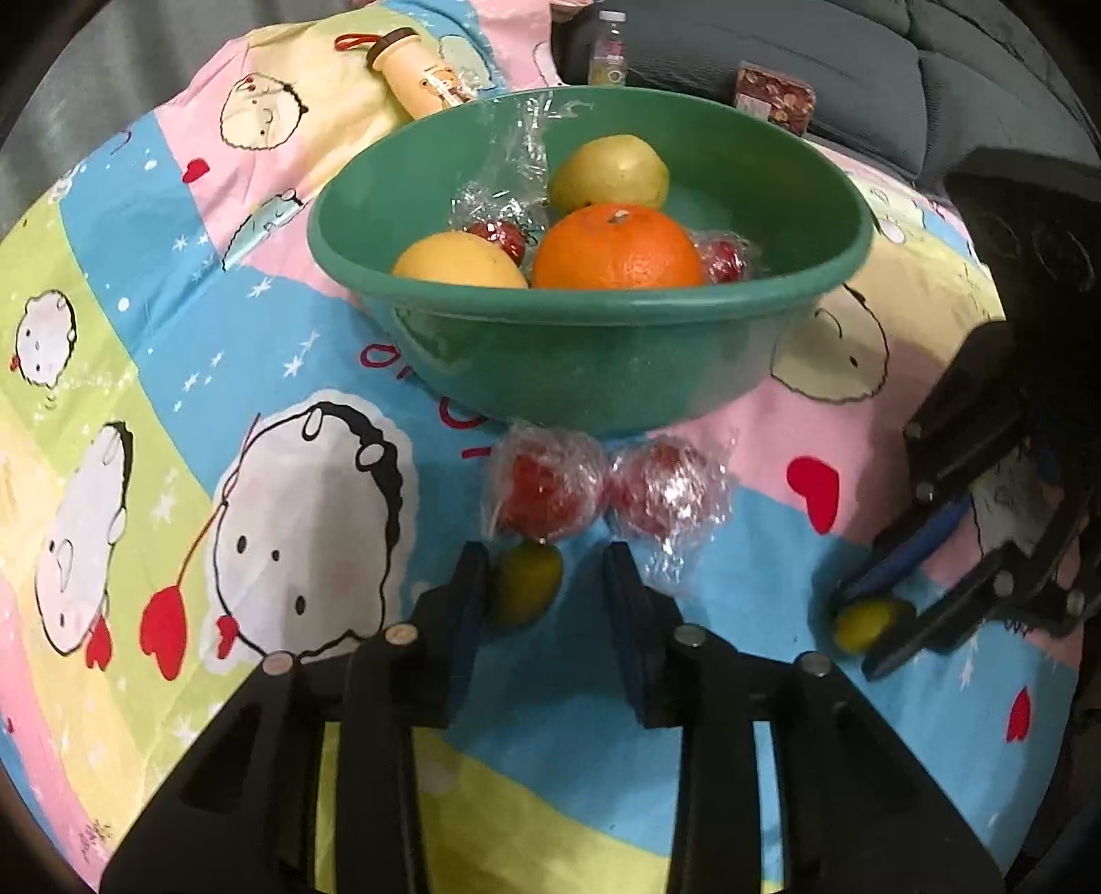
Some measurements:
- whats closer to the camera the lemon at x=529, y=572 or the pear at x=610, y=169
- the lemon
